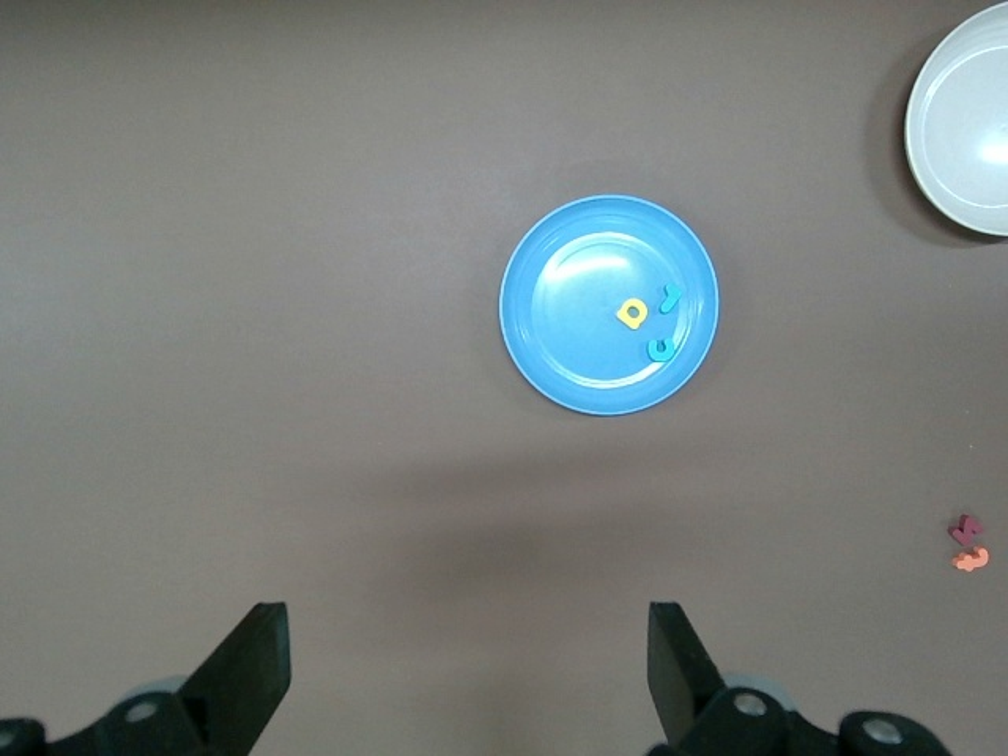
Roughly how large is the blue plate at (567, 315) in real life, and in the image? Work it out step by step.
Actual size ≈ 19.8 cm
Edge pixels: (609, 196), (609, 415)
Size in pixels = 415 − 196 = 219 px
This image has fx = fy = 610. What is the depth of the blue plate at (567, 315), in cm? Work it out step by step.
Depth = focal length × actual size ÷ size in pixels = 610 × 19.8 ÷ 219 = 55.2 cm
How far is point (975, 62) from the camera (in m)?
0.54
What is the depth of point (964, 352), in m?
0.57
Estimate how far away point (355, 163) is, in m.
0.56
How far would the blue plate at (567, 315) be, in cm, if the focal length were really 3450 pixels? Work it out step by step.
Depth = focal length × actual size ÷ size in pixels = 3450 × 19.8 ÷ 219 = 311.9 cm
